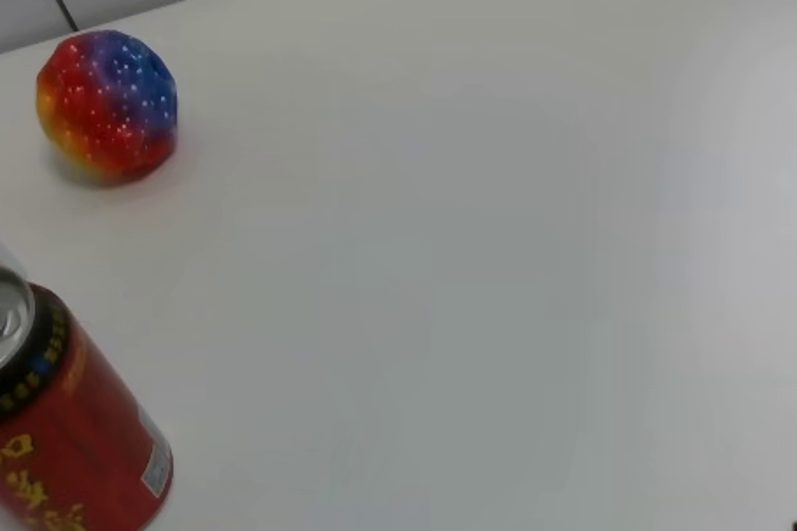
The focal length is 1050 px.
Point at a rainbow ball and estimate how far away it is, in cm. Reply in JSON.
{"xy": [105, 88], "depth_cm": 49.7}
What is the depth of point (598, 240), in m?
0.463
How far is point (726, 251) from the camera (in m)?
0.447
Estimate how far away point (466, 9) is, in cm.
59.0
